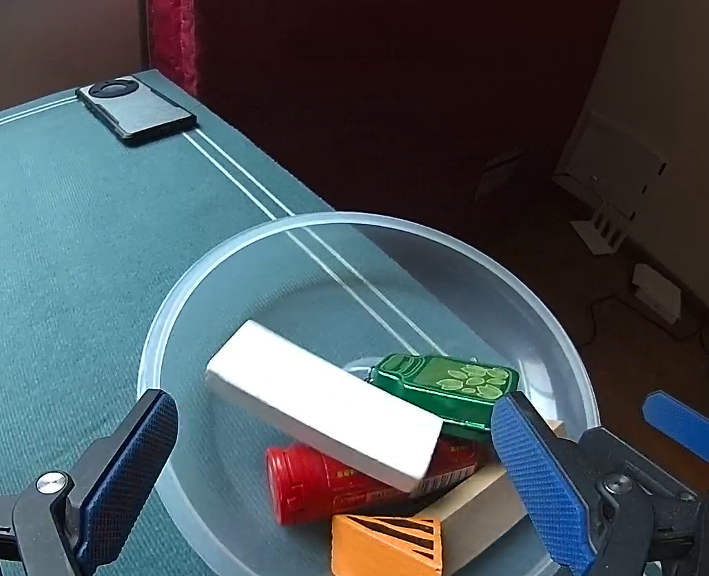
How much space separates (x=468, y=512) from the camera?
15.3 cm

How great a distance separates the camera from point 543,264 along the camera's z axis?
1.450m

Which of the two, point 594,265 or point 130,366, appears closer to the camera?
point 130,366

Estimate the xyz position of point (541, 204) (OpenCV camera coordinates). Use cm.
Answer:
(84.5, -36.8, 174.8)

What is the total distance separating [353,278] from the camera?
26.9 centimetres

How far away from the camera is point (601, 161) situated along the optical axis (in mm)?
1598

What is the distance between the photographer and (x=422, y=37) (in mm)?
581

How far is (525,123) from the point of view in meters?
1.103

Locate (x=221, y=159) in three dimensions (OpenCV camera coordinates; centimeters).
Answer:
(-11.0, -10.6, 32.8)

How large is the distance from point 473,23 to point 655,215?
1396 millimetres

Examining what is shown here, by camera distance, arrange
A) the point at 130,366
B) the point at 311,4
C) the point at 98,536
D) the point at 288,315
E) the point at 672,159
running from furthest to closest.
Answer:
the point at 672,159 > the point at 311,4 > the point at 288,315 > the point at 130,366 > the point at 98,536

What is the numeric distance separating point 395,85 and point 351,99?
0.318 feet

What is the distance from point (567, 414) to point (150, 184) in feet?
1.053

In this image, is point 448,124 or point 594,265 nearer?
point 448,124

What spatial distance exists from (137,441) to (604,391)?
1333mm

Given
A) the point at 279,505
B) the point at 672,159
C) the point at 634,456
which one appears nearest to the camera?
the point at 634,456

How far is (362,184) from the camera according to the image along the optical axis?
0.713 m

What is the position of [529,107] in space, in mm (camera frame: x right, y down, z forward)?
(507, -509, 1063)

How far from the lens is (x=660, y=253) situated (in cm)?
153.7

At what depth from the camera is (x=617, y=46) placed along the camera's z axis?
129.2 cm

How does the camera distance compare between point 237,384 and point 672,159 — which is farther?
point 672,159

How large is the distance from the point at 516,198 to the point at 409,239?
4.302 ft

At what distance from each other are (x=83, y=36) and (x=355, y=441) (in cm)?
64.1
